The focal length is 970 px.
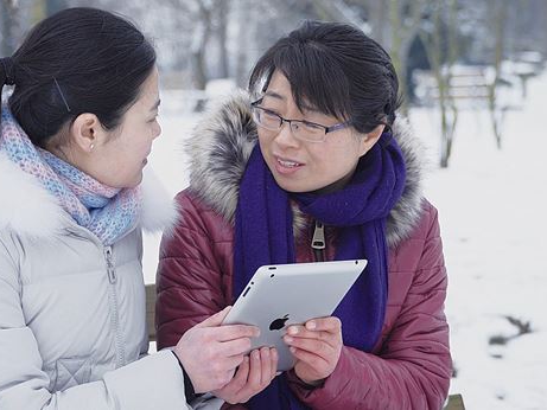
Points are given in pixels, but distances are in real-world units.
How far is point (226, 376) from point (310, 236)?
2.27 feet

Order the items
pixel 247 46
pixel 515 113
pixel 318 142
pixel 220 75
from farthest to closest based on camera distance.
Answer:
pixel 220 75
pixel 247 46
pixel 515 113
pixel 318 142

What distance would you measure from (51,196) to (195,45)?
25.3m

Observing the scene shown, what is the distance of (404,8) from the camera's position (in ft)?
65.8

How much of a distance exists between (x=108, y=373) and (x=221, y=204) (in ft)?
2.33

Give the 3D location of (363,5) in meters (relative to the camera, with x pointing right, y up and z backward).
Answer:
(1.85, 4.10, -20.03)

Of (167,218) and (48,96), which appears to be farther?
(167,218)

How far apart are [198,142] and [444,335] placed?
2.73 ft

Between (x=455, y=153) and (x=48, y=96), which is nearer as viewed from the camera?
(x=48, y=96)

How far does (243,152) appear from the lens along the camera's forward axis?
2575 mm

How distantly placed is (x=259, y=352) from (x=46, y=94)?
0.71 meters

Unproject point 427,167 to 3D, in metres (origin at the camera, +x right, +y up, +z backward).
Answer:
(0.42, 0.10, -2.67)

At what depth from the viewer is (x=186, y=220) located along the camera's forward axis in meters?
2.53

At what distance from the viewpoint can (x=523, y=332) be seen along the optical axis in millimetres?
5055

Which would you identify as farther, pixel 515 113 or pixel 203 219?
pixel 515 113

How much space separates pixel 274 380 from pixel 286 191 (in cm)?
48

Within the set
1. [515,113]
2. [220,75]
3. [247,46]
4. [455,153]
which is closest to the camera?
[455,153]

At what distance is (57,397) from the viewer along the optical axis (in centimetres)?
188

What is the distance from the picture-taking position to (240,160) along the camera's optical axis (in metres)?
2.57

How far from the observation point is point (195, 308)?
2453 millimetres

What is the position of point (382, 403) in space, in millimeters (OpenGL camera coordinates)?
(269, -489, -2405)

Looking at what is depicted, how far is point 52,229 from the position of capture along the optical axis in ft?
6.38

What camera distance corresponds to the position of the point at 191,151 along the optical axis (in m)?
2.56
